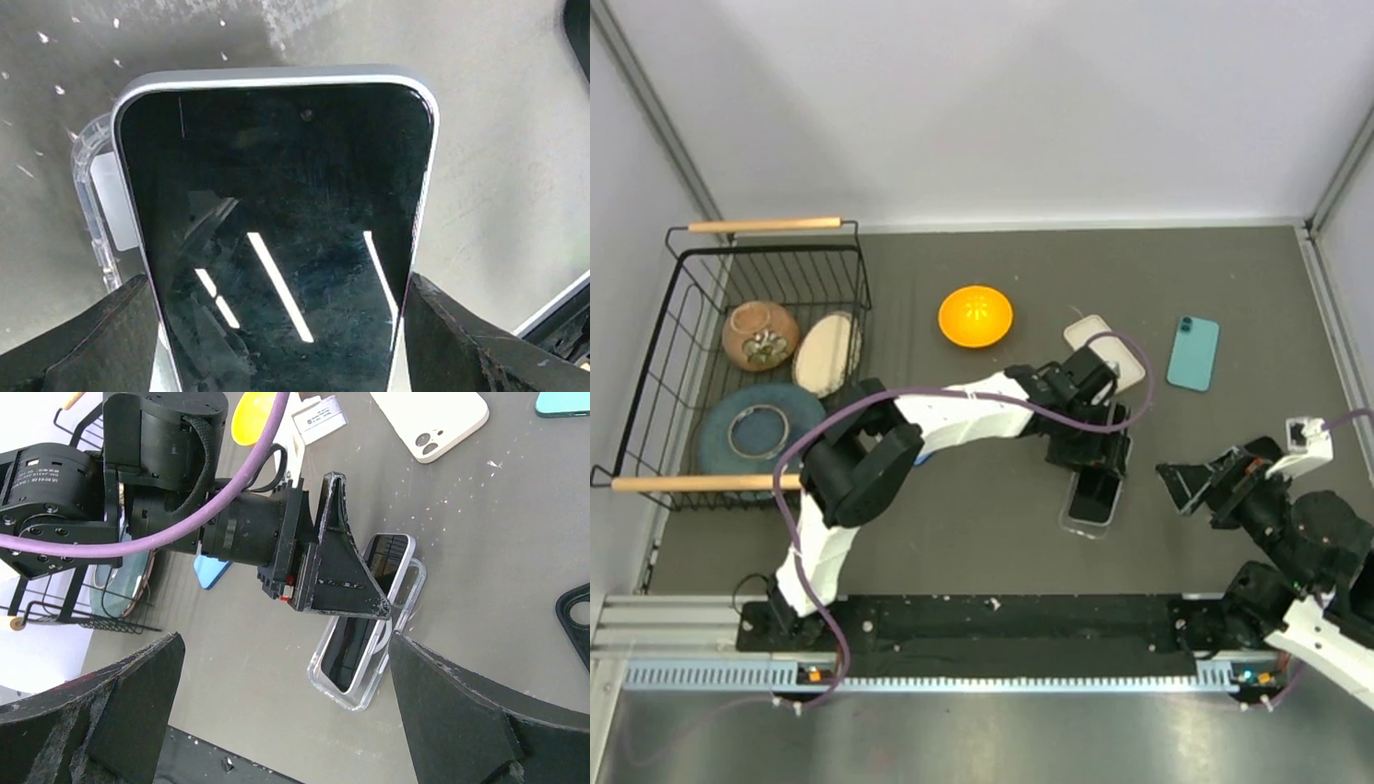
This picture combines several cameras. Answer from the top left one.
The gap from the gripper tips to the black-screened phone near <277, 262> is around 2 cm.
